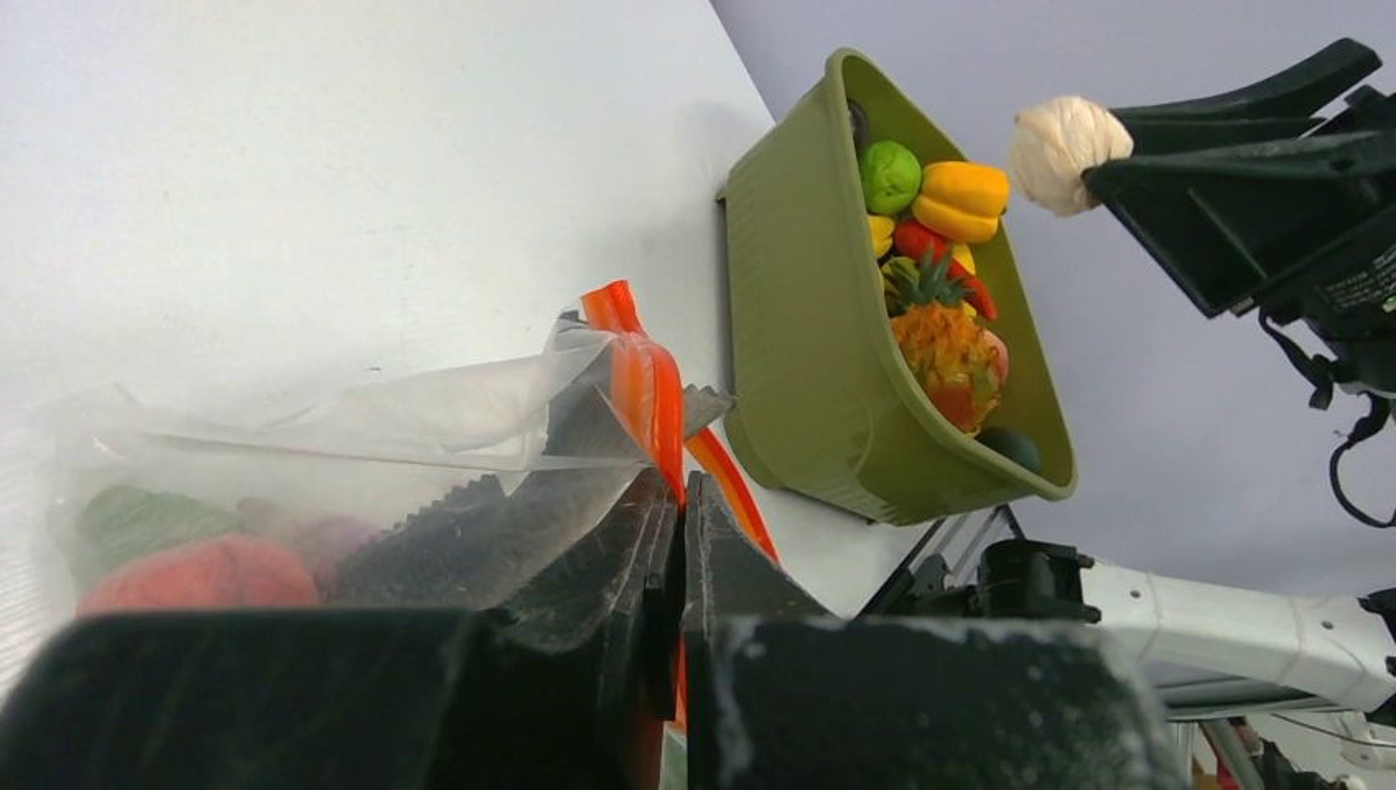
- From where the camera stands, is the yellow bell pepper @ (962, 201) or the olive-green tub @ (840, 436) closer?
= olive-green tub
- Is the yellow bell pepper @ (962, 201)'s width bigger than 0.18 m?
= Nope.
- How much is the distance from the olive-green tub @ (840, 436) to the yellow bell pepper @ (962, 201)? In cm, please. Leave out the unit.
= 31.4
